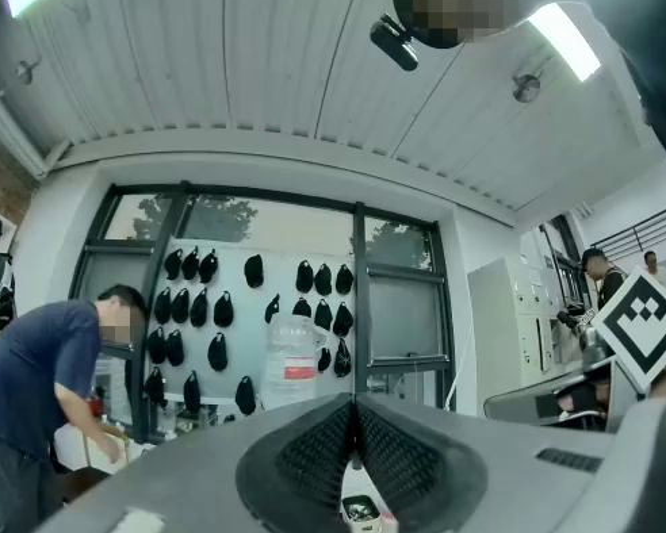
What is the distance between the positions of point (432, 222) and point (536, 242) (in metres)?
1.986

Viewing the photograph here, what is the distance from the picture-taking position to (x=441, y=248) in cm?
204.0

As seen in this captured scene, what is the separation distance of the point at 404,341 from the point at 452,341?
1.680 feet

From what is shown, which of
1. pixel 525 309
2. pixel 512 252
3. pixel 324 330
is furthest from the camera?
pixel 512 252

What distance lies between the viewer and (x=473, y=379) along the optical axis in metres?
1.301

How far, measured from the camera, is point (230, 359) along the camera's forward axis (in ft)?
4.302

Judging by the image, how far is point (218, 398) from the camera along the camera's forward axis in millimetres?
1185

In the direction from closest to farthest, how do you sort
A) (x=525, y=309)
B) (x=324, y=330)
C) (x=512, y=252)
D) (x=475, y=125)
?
(x=324, y=330), (x=525, y=309), (x=475, y=125), (x=512, y=252)

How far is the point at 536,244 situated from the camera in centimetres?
231.6

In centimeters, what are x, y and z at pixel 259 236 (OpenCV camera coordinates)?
(-63.7, -27.0, 173.7)

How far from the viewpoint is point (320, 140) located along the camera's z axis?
1.700 meters

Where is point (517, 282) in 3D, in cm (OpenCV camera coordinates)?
(139.0, 7.8, 119.9)

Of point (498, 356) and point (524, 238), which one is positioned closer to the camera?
point (498, 356)

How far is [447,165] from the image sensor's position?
1.798m

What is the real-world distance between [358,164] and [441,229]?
3.771ft

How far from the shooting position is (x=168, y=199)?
1629 mm

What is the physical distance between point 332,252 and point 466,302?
4.236 feet

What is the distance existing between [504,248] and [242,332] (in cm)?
286.9

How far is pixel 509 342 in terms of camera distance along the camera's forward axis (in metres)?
1.088

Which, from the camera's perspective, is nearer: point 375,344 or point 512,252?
point 375,344

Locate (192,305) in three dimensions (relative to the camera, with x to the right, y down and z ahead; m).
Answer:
(-1.057, 0.263, 1.365)

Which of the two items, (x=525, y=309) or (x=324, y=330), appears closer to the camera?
(x=324, y=330)

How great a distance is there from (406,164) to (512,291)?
1494 mm
